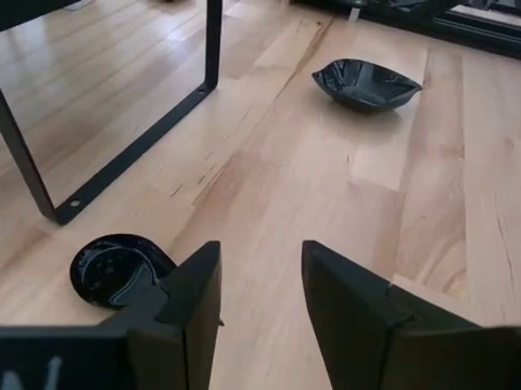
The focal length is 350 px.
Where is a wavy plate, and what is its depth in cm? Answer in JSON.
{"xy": [367, 83], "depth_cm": 36.1}
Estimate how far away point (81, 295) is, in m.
0.192
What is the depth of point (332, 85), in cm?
36.1
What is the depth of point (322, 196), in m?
0.273
